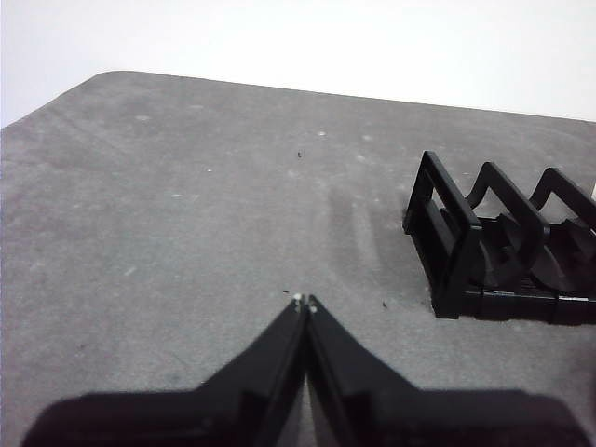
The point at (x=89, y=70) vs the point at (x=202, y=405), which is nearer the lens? the point at (x=202, y=405)
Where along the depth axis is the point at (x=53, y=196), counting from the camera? 38.2 cm
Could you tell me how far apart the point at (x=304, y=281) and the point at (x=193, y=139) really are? 28.6 cm
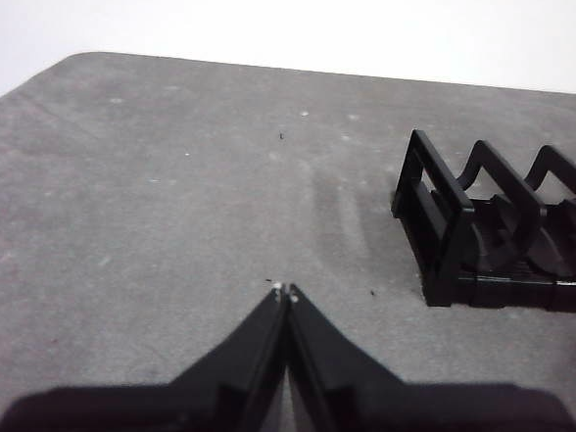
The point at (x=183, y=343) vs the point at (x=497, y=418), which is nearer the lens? the point at (x=497, y=418)
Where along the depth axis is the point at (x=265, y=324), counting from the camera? 10.3 cm
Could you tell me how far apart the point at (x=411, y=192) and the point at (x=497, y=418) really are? 33.1 cm
